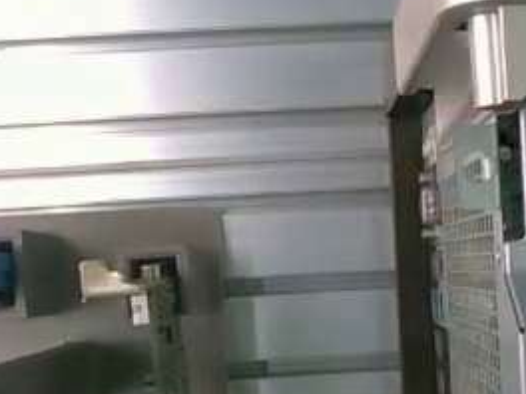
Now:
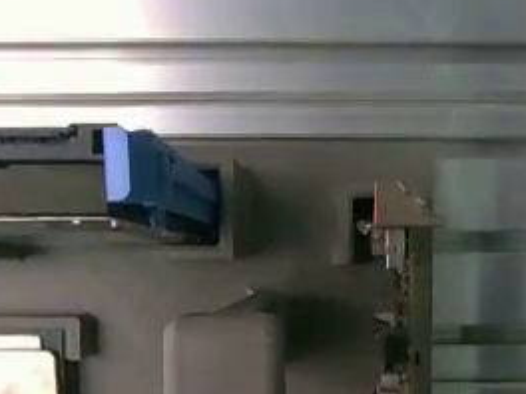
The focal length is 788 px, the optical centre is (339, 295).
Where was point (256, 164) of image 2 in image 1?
[62, 232]
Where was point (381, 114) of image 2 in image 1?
[172, 179]
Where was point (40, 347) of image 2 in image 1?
out of view
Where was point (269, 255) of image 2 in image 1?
[79, 309]
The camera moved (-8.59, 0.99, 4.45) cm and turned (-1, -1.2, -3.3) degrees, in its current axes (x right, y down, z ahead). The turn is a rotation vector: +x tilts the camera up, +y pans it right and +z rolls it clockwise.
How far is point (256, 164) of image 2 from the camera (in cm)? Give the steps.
In image 1: (62, 232)
Lens distortion: small
With the camera's turn undone = (62, 232) rotated by (1, 1.2, 3.3) degrees = (84, 203)
Shift in x = 84 - 256 = -172 px
Pixels from centre = 84 - 339 = -255 px
Depth = (focal length × move right - pixels from centre × move ahead) / shift = (788 × (-8.59) - (-255) × 4.45) / (-172) = (-6768.92 - (-1134.75)) / (-172) = -5634.17 / (-172) = 32.8 cm
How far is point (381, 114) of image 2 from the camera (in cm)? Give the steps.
In image 1: (172, 179)
Lens distortion: small
With the camera's turn undone = (172, 179) rotated by (1, 1.2, 3.3) degrees = (196, 156)
Shift in x = 196 - 381 = -185 px
Pixels from centre = 196 - 339 = -143 px
Depth = (focal length × move right - pixels from centre × move ahead) / shift = (788 × (-8.59) - (-143) × 4.45) / (-185) = (-6768.92 - (-636.35)) / (-185) = -6132.57 / (-185) = 33.1 cm
